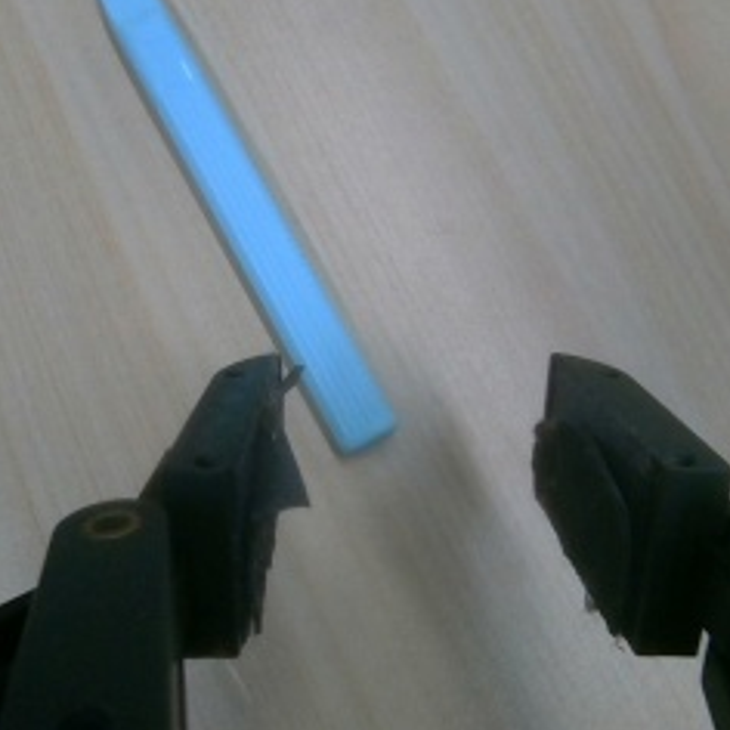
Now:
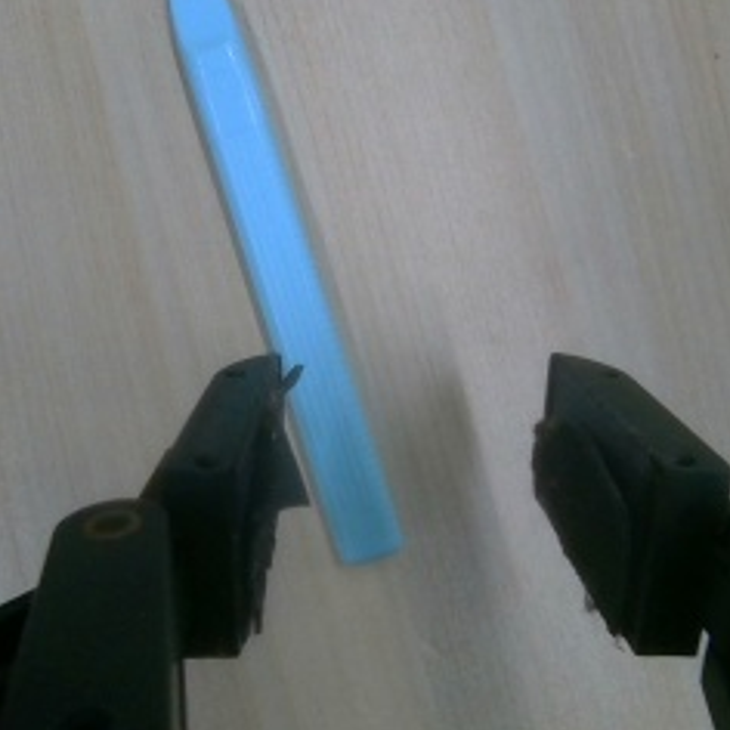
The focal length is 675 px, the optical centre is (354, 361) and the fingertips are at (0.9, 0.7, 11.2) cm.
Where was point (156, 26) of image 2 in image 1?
[90, 17]
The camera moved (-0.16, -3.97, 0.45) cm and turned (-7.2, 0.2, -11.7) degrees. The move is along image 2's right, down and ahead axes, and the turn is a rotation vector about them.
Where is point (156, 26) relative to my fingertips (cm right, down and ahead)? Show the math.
Same point in image 1: (90, 17)
Lens distortion: small
With the camera's turn undone = (90, 17) rotated by (7.2, -0.2, 11.7) degrees = (156, -150)
Disparity in y = -150 - 26 = -176 px
Pixels from centre = -150 - 361 = -511 px
Depth = (focal length * move down - pixels from centre * move ahead) / disparity = (675 * (-3.97) - (-511) * 0.45) / (-176) = (-2679.75 - (-229.95)) / (-176) = -2449.8 / (-176) = 13.9 cm
Right of the camera = (x - centre x) * depth / focal length = (156 - 354) * 13.9 / 675 = -4.1 cm
Down from the camera = (y - centre y) * depth / focal length = (26 - 361) * 13.9 / 675 = -6.9 cm
From the fingertips = (right, down, depth) - fingertips = (-4.1, -6.9, 13.9) - (0.9, 0.7, 11.2) = (-5.0, -7.6, 2.7) cm
Would the fingertips close on that exact spot? no
